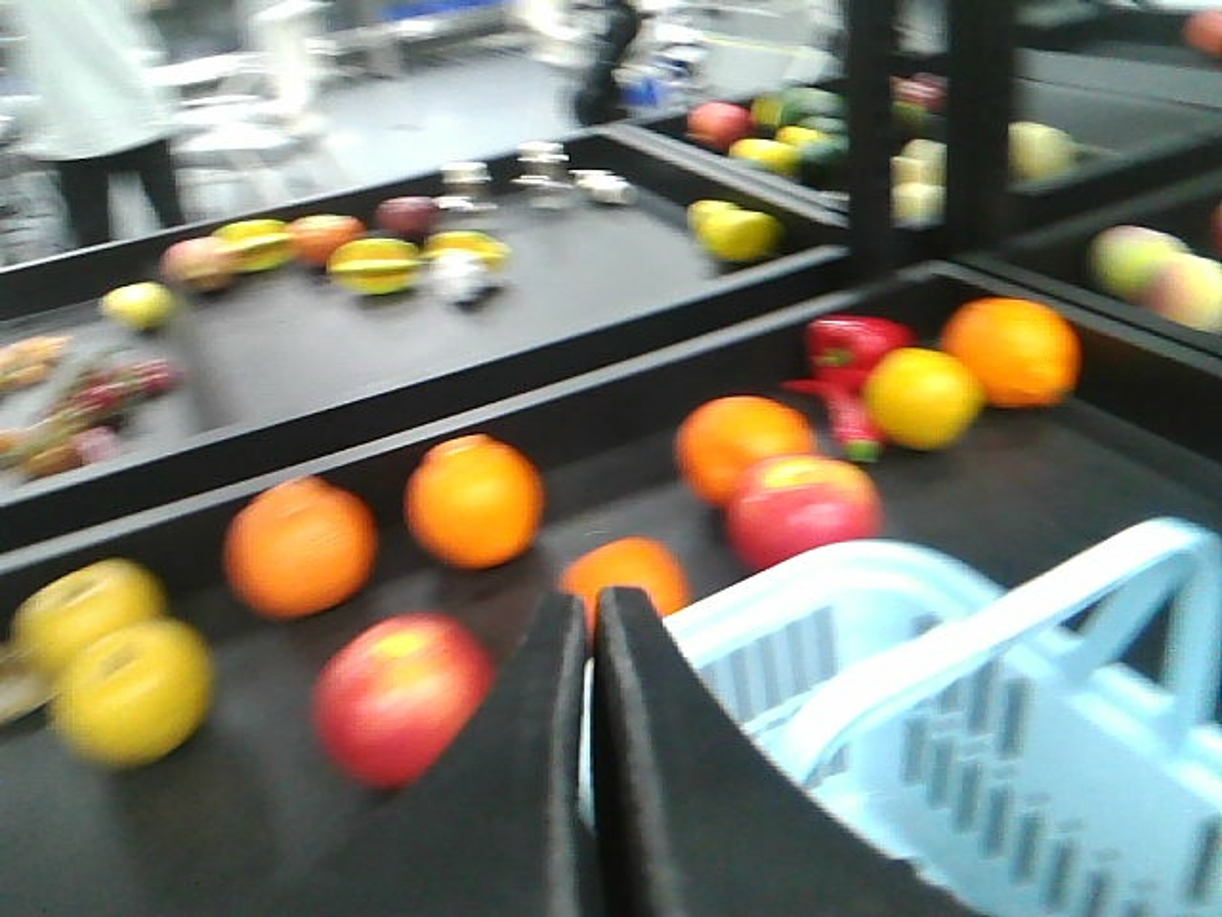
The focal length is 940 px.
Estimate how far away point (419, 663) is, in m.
0.521
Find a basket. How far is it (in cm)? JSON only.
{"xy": [986, 744], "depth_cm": 42.6}
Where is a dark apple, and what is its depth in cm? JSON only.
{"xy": [795, 505], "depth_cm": 60.2}
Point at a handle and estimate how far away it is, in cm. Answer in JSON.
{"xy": [1156, 558], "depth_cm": 28.2}
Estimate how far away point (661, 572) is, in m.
0.585
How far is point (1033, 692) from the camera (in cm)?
39.3
